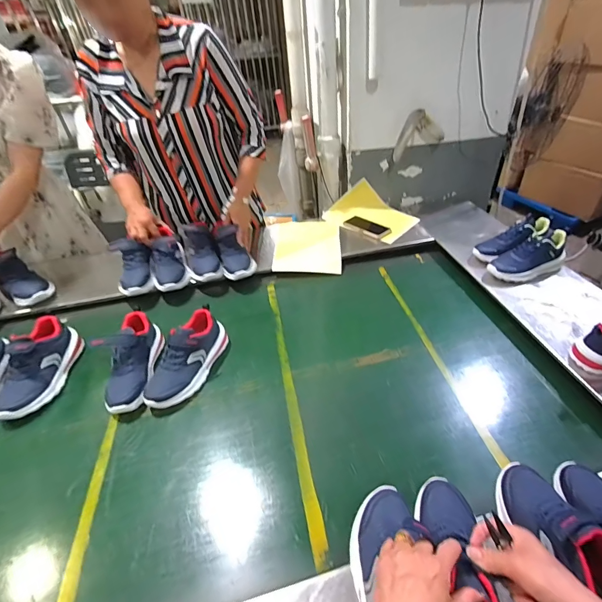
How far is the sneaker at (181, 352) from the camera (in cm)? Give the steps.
Opposite edges: (210, 310), (149, 407)
True size across the line of sight ≈ 24.9 cm
Size in the image = sqrt((210 - 149)^2 + (407 - 310)^2) = 115 px
Focal length ≈ 350 px
Distance = focal length * true size / size in the image = 350 * 24.9 / 115 = 75.8 cm
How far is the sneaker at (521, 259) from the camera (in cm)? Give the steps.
Opposite edges: (486, 268), (566, 240)
True size across the line of sight ≈ 23.9 cm
Size in the image = sqrt((566 - 486)^2 + (268 - 240)^2) = 85 px
Distance = focal length * true size / size in the image = 350 * 23.9 / 85 = 98.4 cm
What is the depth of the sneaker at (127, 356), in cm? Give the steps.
Opposite edges: (127, 313), (127, 413)
True size across the line of sight ≈ 21.4 cm
Size in the image = 413 - 313 = 100 px
Distance = focal length * true size / size in the image = 350 * 21.4 / 100 = 74.9 cm
